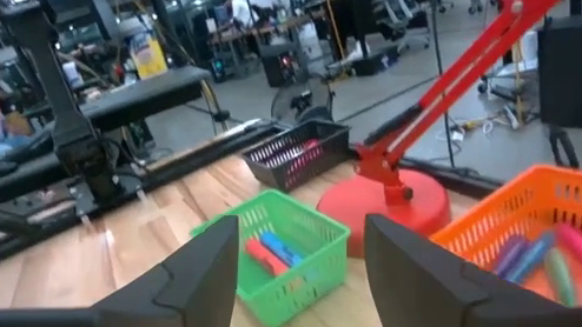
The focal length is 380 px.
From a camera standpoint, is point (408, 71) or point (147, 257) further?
point (408, 71)

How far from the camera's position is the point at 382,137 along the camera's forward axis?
38.6 cm

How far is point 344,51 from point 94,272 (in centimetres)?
560.6

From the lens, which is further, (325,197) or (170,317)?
(325,197)

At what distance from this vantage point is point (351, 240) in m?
0.40

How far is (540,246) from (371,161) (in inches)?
6.42

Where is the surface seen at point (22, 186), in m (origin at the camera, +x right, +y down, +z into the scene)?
(-0.704, 0.060, 0.951)

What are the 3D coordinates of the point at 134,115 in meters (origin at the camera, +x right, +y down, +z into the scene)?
(-0.428, -0.130, 1.017)

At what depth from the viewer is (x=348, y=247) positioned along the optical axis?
0.40m

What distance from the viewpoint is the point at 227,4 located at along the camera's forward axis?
5826mm

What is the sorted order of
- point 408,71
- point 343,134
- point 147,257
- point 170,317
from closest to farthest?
1. point 170,317
2. point 147,257
3. point 343,134
4. point 408,71

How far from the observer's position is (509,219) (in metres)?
0.35

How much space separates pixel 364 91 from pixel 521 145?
2279mm

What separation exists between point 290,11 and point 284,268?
19.285 ft

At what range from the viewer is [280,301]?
12.75 inches

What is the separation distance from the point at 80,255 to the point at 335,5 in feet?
16.95

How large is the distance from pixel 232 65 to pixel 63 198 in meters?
5.65

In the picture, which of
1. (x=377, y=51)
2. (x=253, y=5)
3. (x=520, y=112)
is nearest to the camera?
(x=520, y=112)

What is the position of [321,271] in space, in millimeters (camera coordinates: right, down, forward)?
(26, 96, 340)

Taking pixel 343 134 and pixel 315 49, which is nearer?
pixel 343 134

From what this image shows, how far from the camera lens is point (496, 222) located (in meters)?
0.34

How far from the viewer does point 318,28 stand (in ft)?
19.36

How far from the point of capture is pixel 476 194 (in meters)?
0.43
